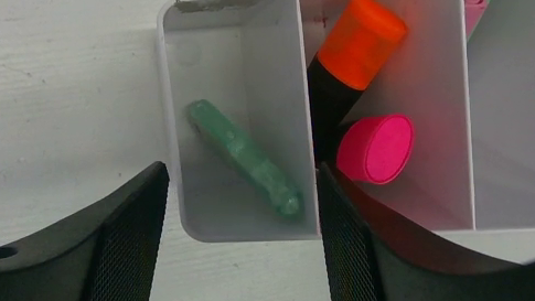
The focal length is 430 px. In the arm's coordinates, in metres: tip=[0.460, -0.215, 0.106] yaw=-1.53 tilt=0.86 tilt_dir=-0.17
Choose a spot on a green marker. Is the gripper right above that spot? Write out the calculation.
Green marker: at (253, 160)
Spot straight below the gripper: (203, 164)
Gap right in the image ≈ 0.013 m
Gap up in the image ≈ 0.007 m
Image right, in the arm's axes = (cos(yaw), sin(yaw)) = (cos(-1.53), sin(-1.53)) = (0.041, -0.999)
Image up, in the arm's axes = (-sin(yaw), cos(yaw)) = (0.999, 0.041)
Move = gap right × image right + gap up × image up = 0.013 × (0.041, -0.999) + 0.007 × (0.999, 0.041) = (0.008, -0.013) m
Goal = tip + move = (0.460, -0.215) + (0.008, -0.013) = (0.468, -0.228) m
Length of the move = √(0.008² + (-0.013)²) = 0.015 m
Lined up (within 0.02 m)? 0.015 < 0.02, so yes
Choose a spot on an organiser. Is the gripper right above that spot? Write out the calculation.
Organiser: at (236, 50)
Spot straight below the gripper: (203, 164)
Gap right in the image ≈ 0.018 m
Gap up in the image ≈ 0.062 m
Image right, in the arm's axes = (cos(yaw), sin(yaw)) = (cos(-1.53), sin(-1.53)) = (0.041, -0.999)
Image up, in the arm's axes = (-sin(yaw), cos(yaw)) = (0.999, 0.041)
Move = gap right × image right + gap up × image up = 0.018 × (0.041, -0.999) + 0.062 × (0.999, 0.041) = (0.063, -0.015) m
Goal = tip + move = (0.460, -0.215) + (0.063, -0.015) = (0.523, -0.230) m
Length of the move = √(0.063² + (-0.015)²) = 0.065 m
Lined up (within 0.02 m)? 0.065 ≥ 0.02, so no
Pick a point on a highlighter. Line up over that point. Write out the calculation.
Highlighter: at (368, 31)
Spot straight below the gripper: (203, 164)
Gap right in the image ≈ 0.055 m
Gap up in the image ≈ 0.061 m
Image right, in the arm's axes = (cos(yaw), sin(yaw)) = (cos(-1.53), sin(-1.53)) = (0.041, -0.999)
Image up, in the arm's axes = (-sin(yaw), cos(yaw)) = (0.999, 0.041)
Move = gap right × image right + gap up × image up = 0.055 × (0.041, -0.999) + 0.061 × (0.999, 0.041) = (0.063, -0.052) m
Goal = tip + move = (0.460, -0.215) + (0.063, -0.052) = (0.523, -0.267) m
Length of the move = √(0.063² + (-0.052)²) = 0.082 m
Lined up before the move (within 0.02 m)? 0.082 ≥ 0.02, so no
